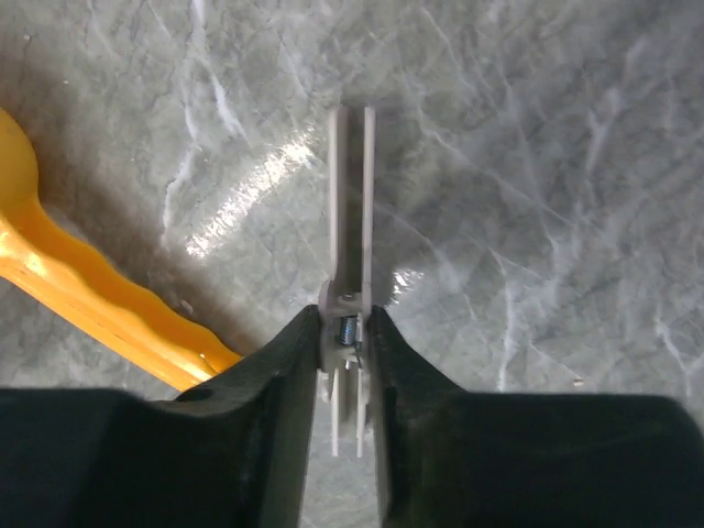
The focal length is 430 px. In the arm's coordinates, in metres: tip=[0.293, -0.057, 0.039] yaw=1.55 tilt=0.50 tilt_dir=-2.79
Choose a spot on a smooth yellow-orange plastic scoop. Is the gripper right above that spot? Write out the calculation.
Smooth yellow-orange plastic scoop: at (59, 270)
Where the gripper would land: (344, 314)
Error right in the picture ≈ -0.111 m
Error up in the picture ≈ 0.009 m
Picture right, in the arm's axes = (cos(yaw), sin(yaw)) = (cos(1.55), sin(1.55)) = (0.021, 1.000)
Picture up, in the arm's axes = (-sin(yaw), cos(yaw)) = (-1.000, 0.021)
Move = error right × picture right + error up × picture up = -0.111 × (0.021, 1.000) + 0.009 × (-1.000, 0.021) = (-0.011, -0.111) m
New position = tip + move = (0.293, -0.057) + (-0.011, -0.111) = (0.282, -0.168) m
Distance to move = √((-0.011)² + (-0.111)²) = 0.112 m
Lined up (within 0.02 m)? 0.112 ≥ 0.02, so no
